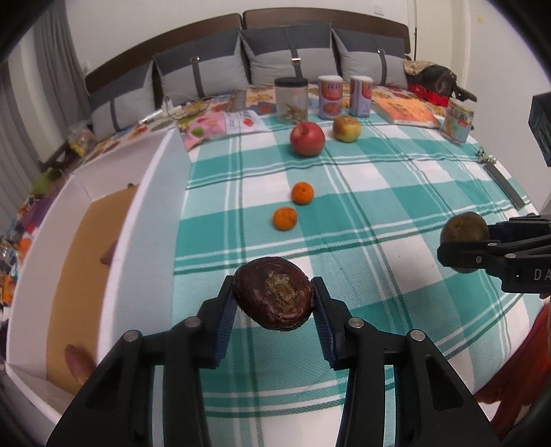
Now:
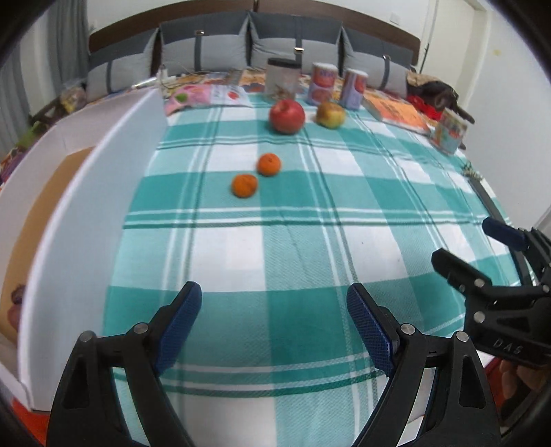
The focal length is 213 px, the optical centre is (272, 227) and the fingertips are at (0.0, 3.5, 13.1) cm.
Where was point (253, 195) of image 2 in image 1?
[294, 226]
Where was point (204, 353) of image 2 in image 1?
[273, 379]
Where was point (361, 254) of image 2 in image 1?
[400, 267]
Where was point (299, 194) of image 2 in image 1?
[335, 218]
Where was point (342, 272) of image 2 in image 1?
[386, 287]
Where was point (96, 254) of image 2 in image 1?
[156, 305]
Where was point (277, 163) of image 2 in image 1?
[310, 190]
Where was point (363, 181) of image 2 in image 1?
[390, 192]
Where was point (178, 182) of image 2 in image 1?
[219, 222]
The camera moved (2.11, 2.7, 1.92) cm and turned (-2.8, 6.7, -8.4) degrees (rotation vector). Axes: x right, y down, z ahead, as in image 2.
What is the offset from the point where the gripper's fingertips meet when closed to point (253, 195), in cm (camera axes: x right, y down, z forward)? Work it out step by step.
Match in image 1: (294, 226)
Lens distortion: small
Corrected for the turn = (294, 226) rotated by (2.8, -6.7, 8.4) degrees = (270, 217)
Parallax in y = 217 - 195 = 22 px
Pixels from centre = 217 - 227 = -10 px
Depth = (focal length · move down - pixels from centre · move ahead) / parallax = (213 · 2.7 - (-10) · 1.92) / 22 = (575.1 - (-19.2)) / 22 = 594.3 / 22 = 27.0 cm
Right of the camera ≈ -2.5 cm
Down from the camera ≈ -4.2 cm
Offset = (right, down, depth) - fingertips = (-2.5, -4.2, 27.0) - (0.0, 3.5, 13.1) = (-2.5, -7.7, 13.9) cm
Would closing now pinch that exact spot? no
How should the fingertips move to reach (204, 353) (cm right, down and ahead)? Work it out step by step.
Match in image 1: (273, 379)
Lens distortion: too large to triangulate
Depth ≈ 15.3 cm
Right of the camera ≈ -5.9 cm
Down from the camera ≈ 10.9 cm
Offset = (right, down, depth) - fingertips = (-5.9, 10.9, 15.3) - (0.0, 3.5, 13.1) = (-5.9, 7.4, 2.2) cm
Would closing now pinch that exact spot? no
